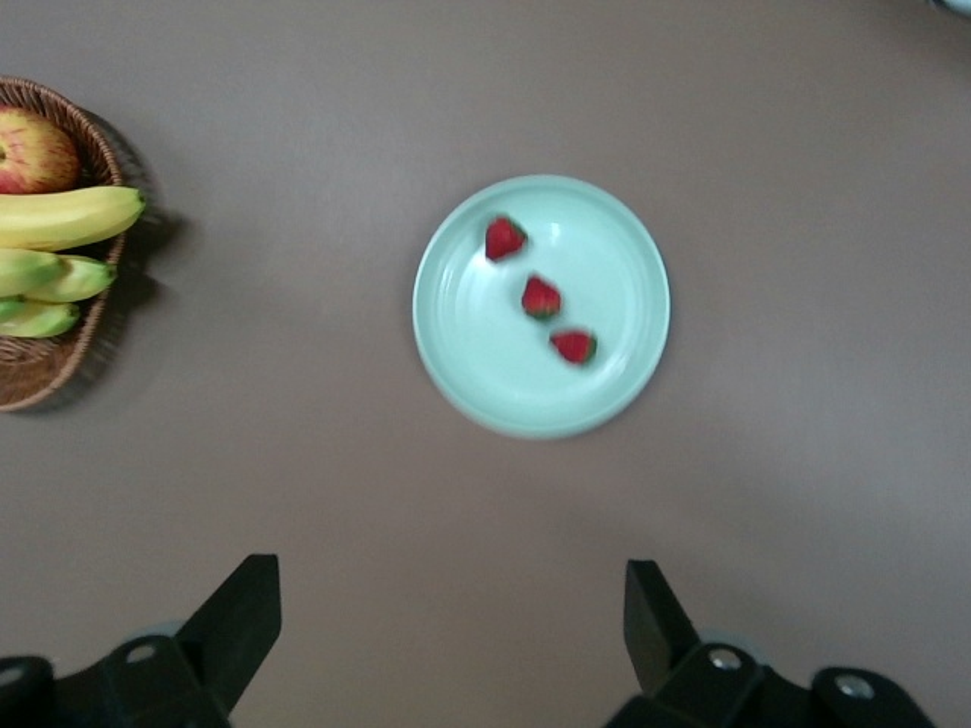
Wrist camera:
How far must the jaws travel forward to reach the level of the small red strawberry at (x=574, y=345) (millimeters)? The small red strawberry at (x=574, y=345) is 293 millimetres ahead.
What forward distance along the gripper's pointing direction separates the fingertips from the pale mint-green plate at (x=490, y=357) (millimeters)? Around 323 millimetres to go.
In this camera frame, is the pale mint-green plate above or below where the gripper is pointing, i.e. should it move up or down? I'd say up.
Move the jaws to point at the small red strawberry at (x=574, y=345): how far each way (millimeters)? It needs 74 millimetres to the right and 56 millimetres up.
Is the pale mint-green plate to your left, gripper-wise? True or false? False.
